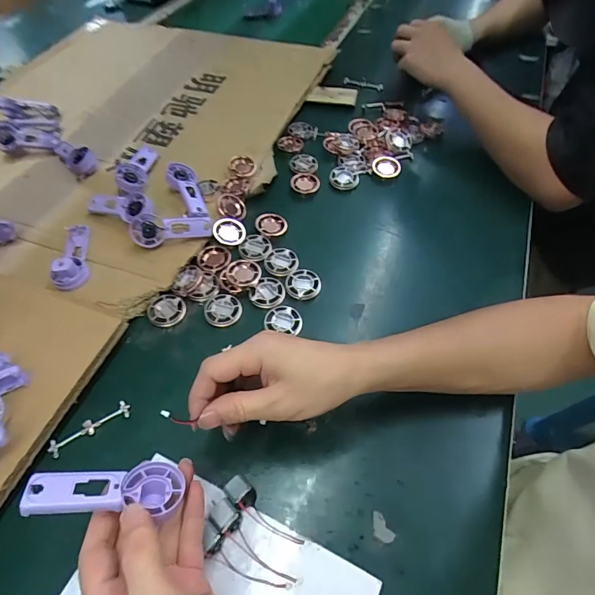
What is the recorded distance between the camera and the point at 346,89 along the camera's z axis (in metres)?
0.677

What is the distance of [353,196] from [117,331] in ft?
1.157

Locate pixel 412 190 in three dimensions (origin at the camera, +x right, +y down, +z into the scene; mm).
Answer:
(164, -154, 570)

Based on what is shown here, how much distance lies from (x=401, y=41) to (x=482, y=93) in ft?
0.557

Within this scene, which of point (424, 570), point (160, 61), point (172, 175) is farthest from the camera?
point (160, 61)

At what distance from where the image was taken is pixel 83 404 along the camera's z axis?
377mm

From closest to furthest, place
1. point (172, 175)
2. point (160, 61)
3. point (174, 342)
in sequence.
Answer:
point (174, 342) → point (172, 175) → point (160, 61)

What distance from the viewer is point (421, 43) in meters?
0.621

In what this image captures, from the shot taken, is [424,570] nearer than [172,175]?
Yes

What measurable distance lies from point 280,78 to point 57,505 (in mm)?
817

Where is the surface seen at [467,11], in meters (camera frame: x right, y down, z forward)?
(0.473, -0.800, 1.110)

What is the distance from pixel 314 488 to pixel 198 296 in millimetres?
235

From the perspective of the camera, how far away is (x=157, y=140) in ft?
1.994

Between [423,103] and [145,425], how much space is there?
0.646 metres

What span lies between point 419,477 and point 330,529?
0.088m

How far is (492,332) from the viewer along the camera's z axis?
1.119 ft

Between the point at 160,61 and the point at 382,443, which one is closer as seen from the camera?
the point at 382,443

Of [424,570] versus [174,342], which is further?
[174,342]

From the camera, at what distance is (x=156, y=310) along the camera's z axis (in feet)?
1.430

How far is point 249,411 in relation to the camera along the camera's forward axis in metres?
0.285

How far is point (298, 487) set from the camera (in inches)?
13.35

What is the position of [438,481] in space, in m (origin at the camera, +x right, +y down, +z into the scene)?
(0.121, 0.157, 0.339)

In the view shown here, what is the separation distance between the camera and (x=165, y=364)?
0.408m
